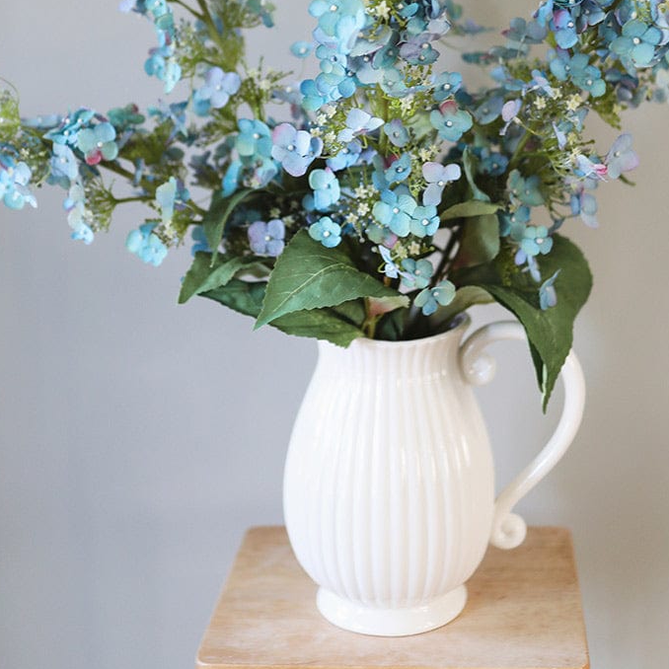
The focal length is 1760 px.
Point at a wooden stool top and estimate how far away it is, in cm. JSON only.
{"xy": [461, 651], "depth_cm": 137.1}
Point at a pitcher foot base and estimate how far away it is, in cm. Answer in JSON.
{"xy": [391, 616], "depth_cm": 139.6}
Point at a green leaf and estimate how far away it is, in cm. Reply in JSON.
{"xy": [553, 319], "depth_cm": 133.7}
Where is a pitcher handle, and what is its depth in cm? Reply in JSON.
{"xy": [552, 447], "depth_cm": 141.5}
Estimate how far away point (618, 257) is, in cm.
158.4
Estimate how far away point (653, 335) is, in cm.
159.4
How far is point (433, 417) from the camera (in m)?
1.376
